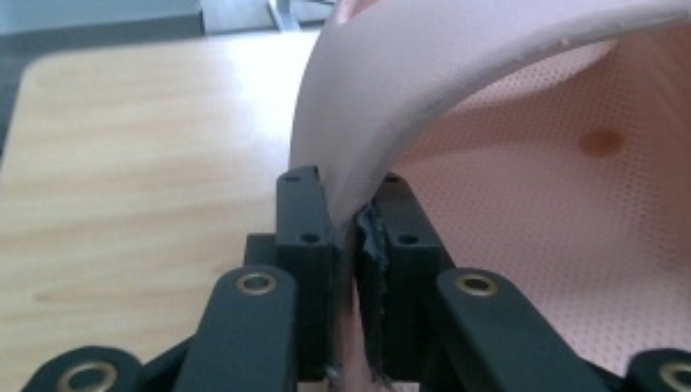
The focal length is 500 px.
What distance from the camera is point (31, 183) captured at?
0.800 ft

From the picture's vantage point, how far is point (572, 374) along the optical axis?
6.0 centimetres

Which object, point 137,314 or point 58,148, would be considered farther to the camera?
point 58,148

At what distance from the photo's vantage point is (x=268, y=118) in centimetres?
30.0

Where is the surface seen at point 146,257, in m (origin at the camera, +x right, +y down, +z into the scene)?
(-0.090, 0.028, 0.218)

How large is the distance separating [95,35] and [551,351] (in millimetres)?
1686

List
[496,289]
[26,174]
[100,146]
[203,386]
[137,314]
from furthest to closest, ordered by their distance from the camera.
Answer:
[100,146] > [26,174] > [137,314] > [496,289] > [203,386]

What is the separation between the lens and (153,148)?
271 millimetres

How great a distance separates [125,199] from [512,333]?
21.9 centimetres

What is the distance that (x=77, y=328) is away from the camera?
18.9cm

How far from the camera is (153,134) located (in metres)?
0.280

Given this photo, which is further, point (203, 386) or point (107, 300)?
point (107, 300)

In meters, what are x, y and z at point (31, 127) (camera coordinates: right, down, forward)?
(-0.180, -0.039, 0.273)

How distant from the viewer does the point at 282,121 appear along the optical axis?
0.300 meters

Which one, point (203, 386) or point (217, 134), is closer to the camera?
point (203, 386)

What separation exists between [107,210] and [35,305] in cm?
5.7

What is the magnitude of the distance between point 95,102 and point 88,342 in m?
0.168

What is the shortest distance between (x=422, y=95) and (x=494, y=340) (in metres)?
0.047

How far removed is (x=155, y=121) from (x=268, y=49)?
0.356ft

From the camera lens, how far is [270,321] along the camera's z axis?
6.9 cm

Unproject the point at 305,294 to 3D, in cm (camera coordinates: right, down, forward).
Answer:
(-0.7, 1.7, 8.7)

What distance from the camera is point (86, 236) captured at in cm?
22.3

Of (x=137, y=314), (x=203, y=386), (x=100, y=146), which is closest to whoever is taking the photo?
(x=203, y=386)
